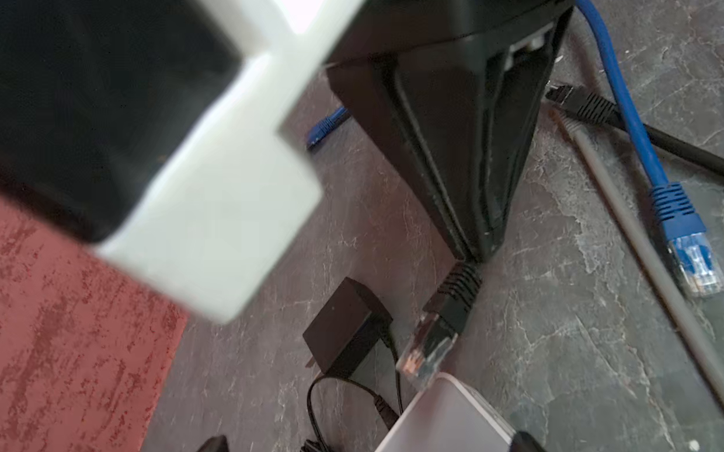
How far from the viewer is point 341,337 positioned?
0.244 meters

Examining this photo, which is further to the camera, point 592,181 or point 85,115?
point 592,181

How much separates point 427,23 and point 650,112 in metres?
0.168

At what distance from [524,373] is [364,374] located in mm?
104

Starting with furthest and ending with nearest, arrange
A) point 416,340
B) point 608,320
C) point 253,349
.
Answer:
1. point 253,349
2. point 608,320
3. point 416,340

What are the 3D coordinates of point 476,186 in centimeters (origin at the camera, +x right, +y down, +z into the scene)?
(3.3, -1.0, 11.3)

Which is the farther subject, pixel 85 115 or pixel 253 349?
pixel 253 349

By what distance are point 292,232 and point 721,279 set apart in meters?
0.165

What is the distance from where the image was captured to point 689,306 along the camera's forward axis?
15.0cm

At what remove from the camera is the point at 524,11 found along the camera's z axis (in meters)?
0.092

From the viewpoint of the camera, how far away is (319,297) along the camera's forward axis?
0.317 m

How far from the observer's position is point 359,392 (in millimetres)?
249

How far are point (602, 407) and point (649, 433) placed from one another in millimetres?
17

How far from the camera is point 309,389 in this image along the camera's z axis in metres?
0.275

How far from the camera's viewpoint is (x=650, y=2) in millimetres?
218

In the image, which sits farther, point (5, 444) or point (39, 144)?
point (5, 444)

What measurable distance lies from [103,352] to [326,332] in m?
0.332

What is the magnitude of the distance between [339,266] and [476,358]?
0.142 meters

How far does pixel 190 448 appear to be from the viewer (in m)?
0.359

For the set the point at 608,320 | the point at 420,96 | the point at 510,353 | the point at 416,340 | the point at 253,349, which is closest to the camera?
the point at 420,96

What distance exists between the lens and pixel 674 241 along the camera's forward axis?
153mm

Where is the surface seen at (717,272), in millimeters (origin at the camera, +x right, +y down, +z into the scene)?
(131, 16, 143)

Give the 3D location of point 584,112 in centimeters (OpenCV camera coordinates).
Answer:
(11.1, -5.3, 19.6)
